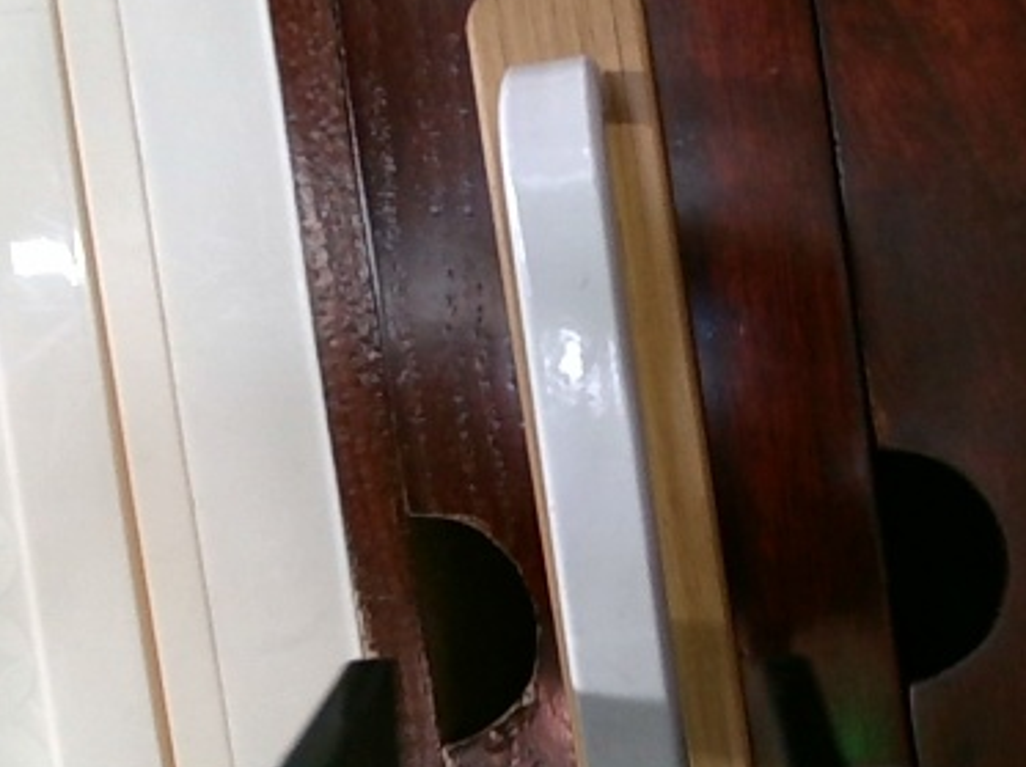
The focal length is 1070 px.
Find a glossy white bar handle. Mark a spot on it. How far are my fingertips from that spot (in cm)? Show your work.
Where the fingertips would meet: at (564, 653), depth ≈ 16.3 cm
Glossy white bar handle: at (609, 584), depth ≈ 15.0 cm
Forward = object depth − fingertip depth = 15.0 − 16.3 = -1.3 cm
Right of the fingertips ≈ 0.7 cm
Down from the fingertips ≈ -1.4 cm
Straight-line distance = √(forward² + right² + down²) = √((-1.3)² + 0.7² + (-1.4)²) = 2.0 cm
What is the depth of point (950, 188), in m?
0.182
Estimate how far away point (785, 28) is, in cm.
18.1
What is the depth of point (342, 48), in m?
0.187
